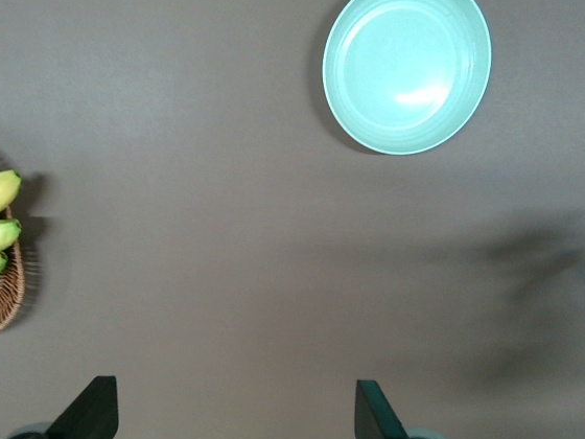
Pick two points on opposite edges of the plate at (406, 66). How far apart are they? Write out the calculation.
Real span ≈ 19.6 cm
Edges: (323, 74), (489, 74)
Span in the image = 489 - 323 = 166 px
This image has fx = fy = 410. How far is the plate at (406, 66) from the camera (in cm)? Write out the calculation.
Distance = focal length × real span / span in the image = 410 × 19.6 / 166 = 48.4 cm
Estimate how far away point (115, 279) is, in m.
0.559
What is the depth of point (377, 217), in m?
0.543
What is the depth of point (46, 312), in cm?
56.9
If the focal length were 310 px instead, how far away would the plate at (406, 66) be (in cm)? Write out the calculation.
Distance = focal length × real span / span in the image = 310 × 19.6 / 166 = 36.6 cm
